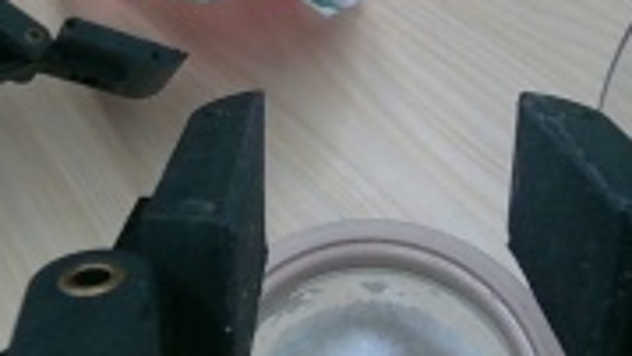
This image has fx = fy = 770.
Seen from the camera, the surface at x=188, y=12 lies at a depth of 0.36 m.
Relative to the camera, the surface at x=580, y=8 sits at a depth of 0.35 m.
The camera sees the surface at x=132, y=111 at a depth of 0.33 m.
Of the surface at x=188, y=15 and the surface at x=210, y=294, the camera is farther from the surface at x=188, y=15.
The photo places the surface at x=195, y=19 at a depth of 0.36 m.
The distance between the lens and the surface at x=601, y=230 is 0.08 m.
